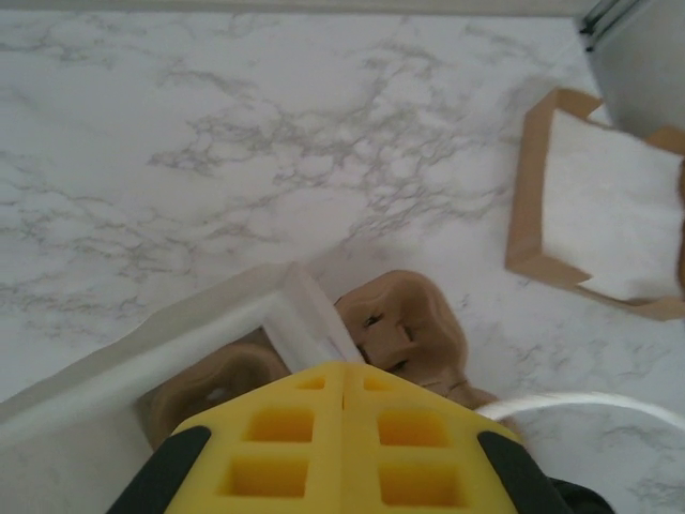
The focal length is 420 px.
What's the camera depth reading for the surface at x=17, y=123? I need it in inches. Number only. 14.6
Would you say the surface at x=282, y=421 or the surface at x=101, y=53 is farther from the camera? surface at x=101, y=53
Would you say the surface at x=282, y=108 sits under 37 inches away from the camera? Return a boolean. true
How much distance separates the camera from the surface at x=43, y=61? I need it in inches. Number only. 15.4
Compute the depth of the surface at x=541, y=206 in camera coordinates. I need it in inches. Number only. 16.2
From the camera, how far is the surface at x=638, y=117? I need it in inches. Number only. 22.3
